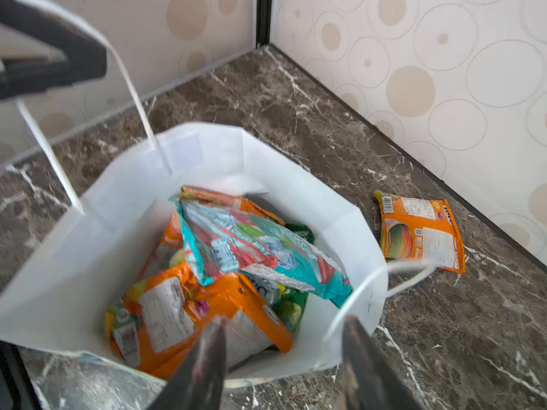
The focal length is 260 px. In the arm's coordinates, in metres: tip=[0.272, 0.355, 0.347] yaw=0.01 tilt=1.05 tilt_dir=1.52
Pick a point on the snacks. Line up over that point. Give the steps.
Snacks: pixel (234, 250)
Going straight down, the gripper lands at: (261, 352)
Gap right in the image ~ -0.026 m
Gap up in the image ~ 0.063 m
Image right, in the arm's axes = (cos(yaw), sin(yaw)) = (cos(0.01), sin(0.01)) = (1.000, 0.010)
Image up, in the arm's axes = (-sin(yaw), cos(yaw)) = (-0.010, 1.000)
Move = gap right * image right + gap up * image up = -0.026 * (1.000, 0.010) + 0.063 * (-0.010, 1.000) = (-0.027, 0.063) m
Goal = tip + move = (0.272, 0.355) + (-0.027, 0.063) = (0.245, 0.418) m
Distance to move = sqrt((-0.027)**2 + 0.063**2) = 0.069 m
Already lined up (within 0.02 m)? 0.069 >= 0.02, so no
